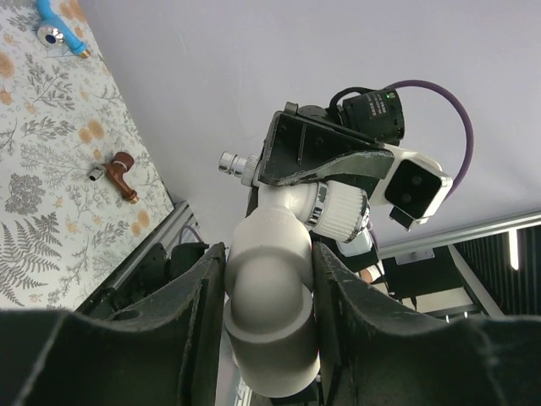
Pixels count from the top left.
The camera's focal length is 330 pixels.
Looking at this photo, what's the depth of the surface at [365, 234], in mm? About 542 mm.
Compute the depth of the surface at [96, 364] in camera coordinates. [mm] About 43 mm.
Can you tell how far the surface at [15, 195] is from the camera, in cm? About 45.6 cm.
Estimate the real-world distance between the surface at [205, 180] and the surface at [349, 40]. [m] About 0.484 m.
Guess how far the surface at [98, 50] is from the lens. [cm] About 72.3 cm.
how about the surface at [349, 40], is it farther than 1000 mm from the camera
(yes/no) No.
